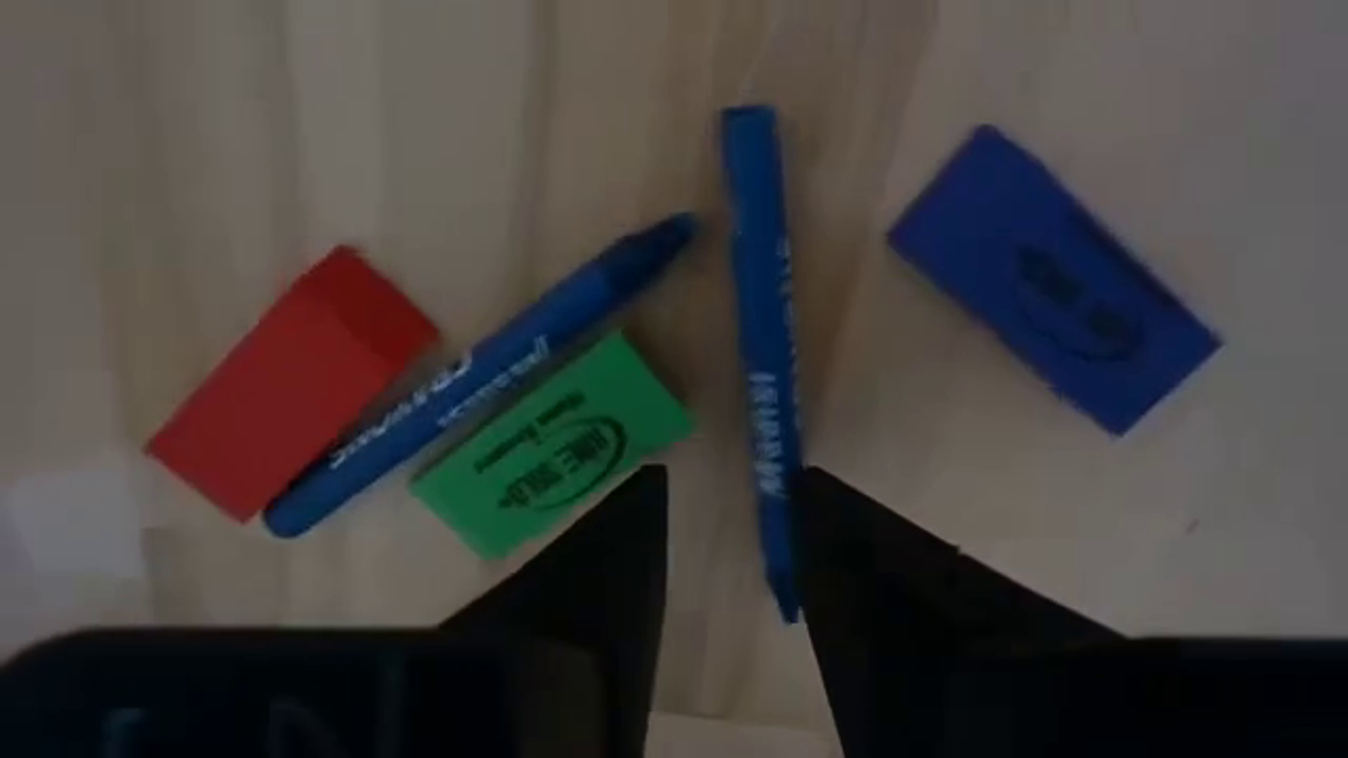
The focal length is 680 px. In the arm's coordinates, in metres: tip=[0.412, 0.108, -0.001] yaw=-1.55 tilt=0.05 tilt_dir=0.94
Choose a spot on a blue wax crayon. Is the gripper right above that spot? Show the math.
Blue wax crayon: at (757, 340)
Spot straight below the gripper: (739, 480)
Error right in the image ~ 0.002 m
Error up in the image ~ 0.027 m
Image right, in the arm's axes = (cos(yaw), sin(yaw)) = (cos(-1.55), sin(-1.55)) = (0.021, -1.000)
Image up, in the arm's axes = (-sin(yaw), cos(yaw)) = (1.000, 0.021)
Move = error right * image right + error up * image up = 0.002 * (0.021, -1.000) + 0.027 * (1.000, 0.021) = (0.027, -0.001) m
Target = tip + move = (0.412, 0.108) + (0.027, -0.001) = (0.439, 0.107) m
Distance to move = sqrt(0.027**2 + (-0.001)**2) = 0.027 m
Lined up (within 0.02 m)? 0.027 >= 0.02, so no
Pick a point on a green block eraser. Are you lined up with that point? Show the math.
Green block eraser: at (552, 445)
Spot straight below the gripper: (739, 480)
Error right in the image ~ -0.030 m
Error up in the image ~ 0.009 m
Image right, in the arm's axes = (cos(yaw), sin(yaw)) = (cos(-1.55), sin(-1.55)) = (0.021, -1.000)
Image up, in the arm's axes = (-sin(yaw), cos(yaw)) = (1.000, 0.021)
Move = error right * image right + error up * image up = -0.030 * (0.021, -1.000) + 0.009 * (1.000, 0.021) = (0.008, 0.030) m
Target = tip + move = (0.412, 0.108) + (0.008, 0.030) = (0.420, 0.138) m
Distance to move = sqrt(0.008**2 + 0.030**2) = 0.031 m
Lined up (within 0.02 m)? 0.031 >= 0.02, so no
